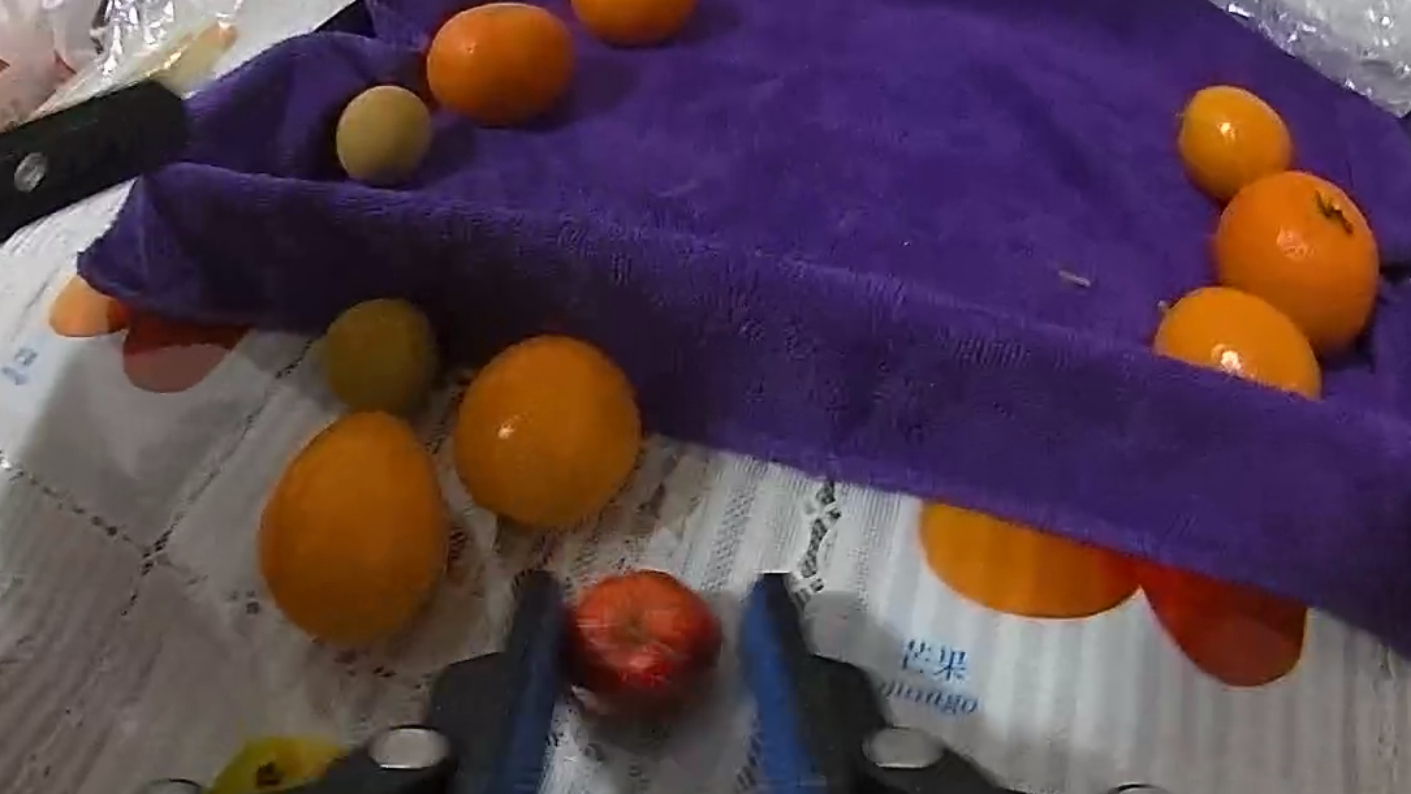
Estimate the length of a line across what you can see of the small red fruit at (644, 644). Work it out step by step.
Actual span ≈ 2.2 cm
Endpoints: (644, 570), (644, 719)
Span in pixels = 719 − 570 = 149 px
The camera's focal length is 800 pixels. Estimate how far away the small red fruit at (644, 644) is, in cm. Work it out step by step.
Distance from the camera = focal length × actual span / span in pixels = 800 × 2.2 / 149 = 11.8 cm
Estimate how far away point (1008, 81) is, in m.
0.21
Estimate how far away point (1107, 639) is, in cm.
11.7
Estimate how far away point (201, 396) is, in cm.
16.9
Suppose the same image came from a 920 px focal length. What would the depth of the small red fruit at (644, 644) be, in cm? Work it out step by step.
Distance from the camera = focal length × actual span / span in pixels = 920 × 2.2 / 149 = 13.6 cm
